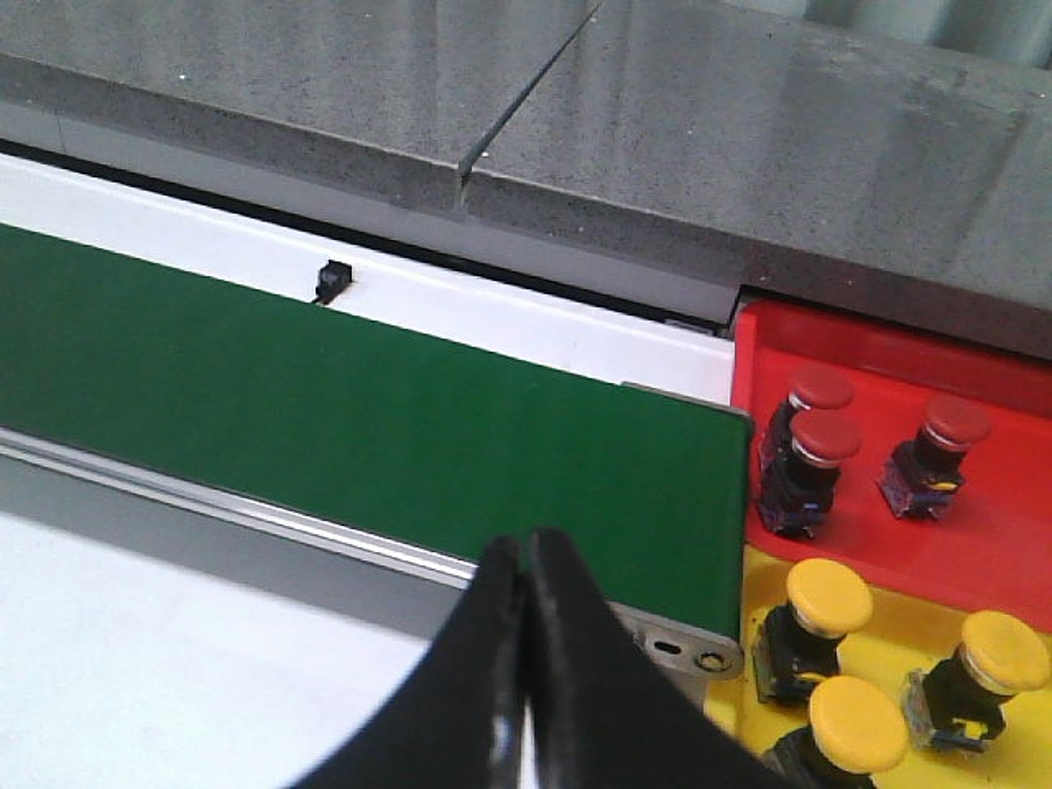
the red cap at <819, 387> broader than 6.7 centimeters
Write 1 for yes and 0 for no.
Answer: 0
What is the distance between the camera and the red tray (centimeters)?
Answer: approx. 48.6 centimeters
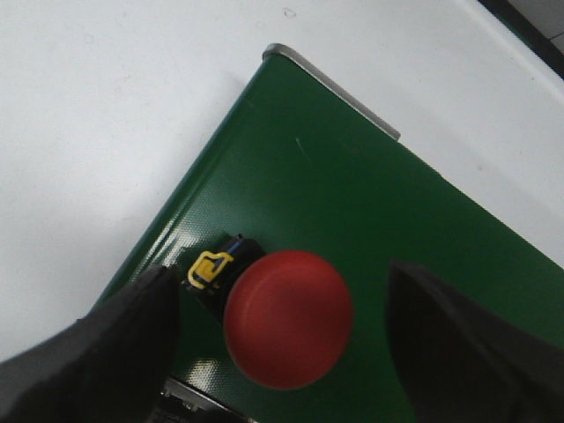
the red button broader than 3 centimeters
Write 1 for yes and 0 for no.
Answer: 1
What is the distance between the camera and the red button (centimeters)?
Answer: approx. 12.8 centimeters
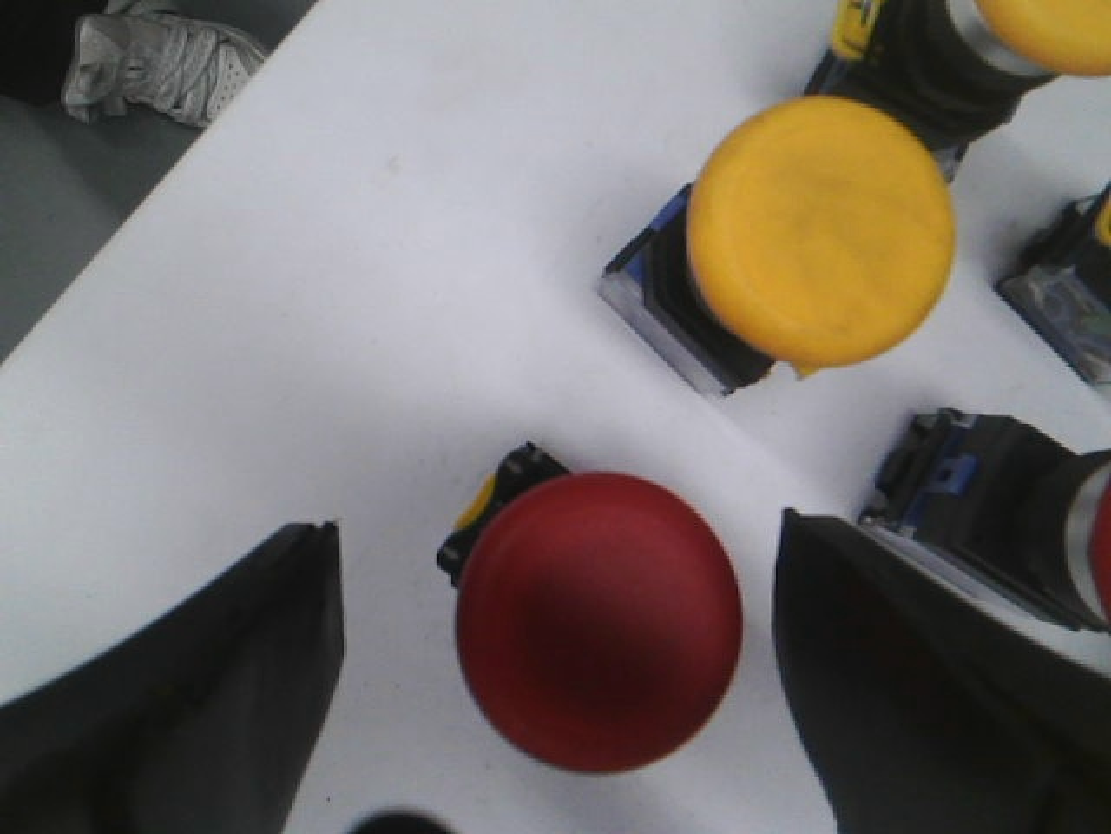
the yellow button at <820, 221> broader than 1 centimeter
Write 1 for yes and 0 for no.
Answer: 1
What is the distance between the camera and the yellow button at <820, 221> (centimeters)?
Answer: approx. 11.8 centimeters
